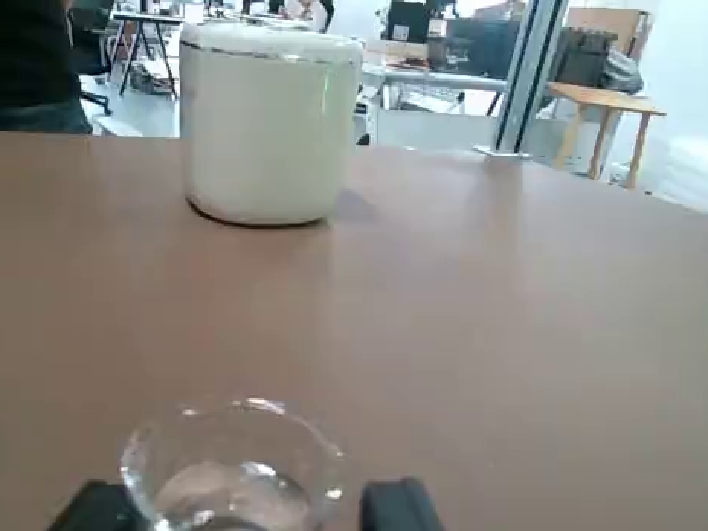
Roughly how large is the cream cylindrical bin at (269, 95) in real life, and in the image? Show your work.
Real size ≈ 13.4 cm
Edges: (256, 223), (273, 30)
Size in pixels = √((273 − 256)² + (223 − 30)²) = 194 px
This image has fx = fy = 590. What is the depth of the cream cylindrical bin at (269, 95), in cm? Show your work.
Depth = focal length × real size / size in pixels = 590 × 13.4 / 194 = 40.8 cm
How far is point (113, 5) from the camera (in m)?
4.649
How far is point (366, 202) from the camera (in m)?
0.549
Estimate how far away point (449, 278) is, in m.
0.403
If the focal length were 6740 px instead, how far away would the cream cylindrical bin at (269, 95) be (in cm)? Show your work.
Depth = focal length × real size / size in pixels = 6740 × 13.4 / 194 = 465.5 cm
